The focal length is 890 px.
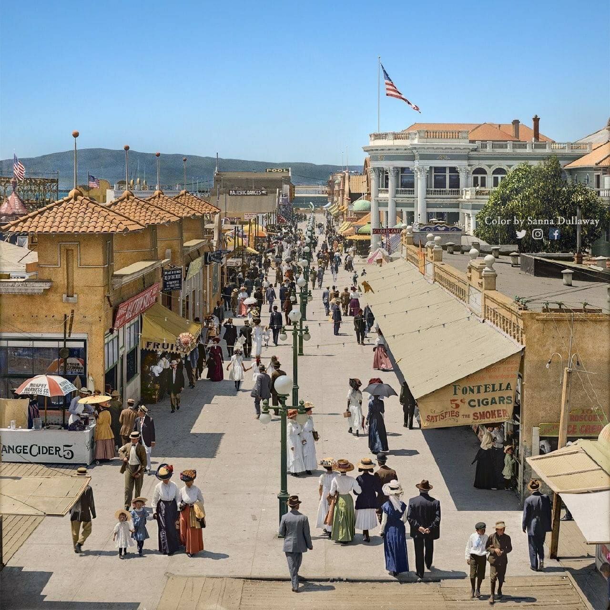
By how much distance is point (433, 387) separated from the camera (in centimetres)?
1543

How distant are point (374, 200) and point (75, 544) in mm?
63483

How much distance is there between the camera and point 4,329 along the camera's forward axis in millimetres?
19078

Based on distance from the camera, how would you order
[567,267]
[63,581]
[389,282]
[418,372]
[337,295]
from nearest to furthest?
[63,581] → [418,372] → [567,267] → [389,282] → [337,295]

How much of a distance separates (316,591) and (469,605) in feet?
6.62

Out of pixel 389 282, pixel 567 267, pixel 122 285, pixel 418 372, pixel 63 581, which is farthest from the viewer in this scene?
pixel 389 282

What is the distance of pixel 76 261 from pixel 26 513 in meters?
9.50

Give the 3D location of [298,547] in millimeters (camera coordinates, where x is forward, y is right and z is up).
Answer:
(11859, -92, -3214)

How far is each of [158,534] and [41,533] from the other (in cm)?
205

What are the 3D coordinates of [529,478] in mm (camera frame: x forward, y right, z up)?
(15281, 3831, -2960)

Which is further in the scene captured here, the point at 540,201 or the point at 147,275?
the point at 540,201

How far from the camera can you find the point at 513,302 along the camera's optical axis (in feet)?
53.5

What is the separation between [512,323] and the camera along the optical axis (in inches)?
625

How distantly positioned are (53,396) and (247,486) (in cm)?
432

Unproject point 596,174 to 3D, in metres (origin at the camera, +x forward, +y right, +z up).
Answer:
(63.66, 20.78, 9.28)

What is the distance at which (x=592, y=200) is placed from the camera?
50188 millimetres

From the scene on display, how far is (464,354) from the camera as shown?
1669 centimetres

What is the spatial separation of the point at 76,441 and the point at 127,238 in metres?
8.94

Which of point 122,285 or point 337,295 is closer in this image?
point 122,285

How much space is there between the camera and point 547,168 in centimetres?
5022

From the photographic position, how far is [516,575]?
1251 cm

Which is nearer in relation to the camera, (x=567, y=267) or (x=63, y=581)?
(x=63, y=581)

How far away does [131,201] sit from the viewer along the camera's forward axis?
1065 inches
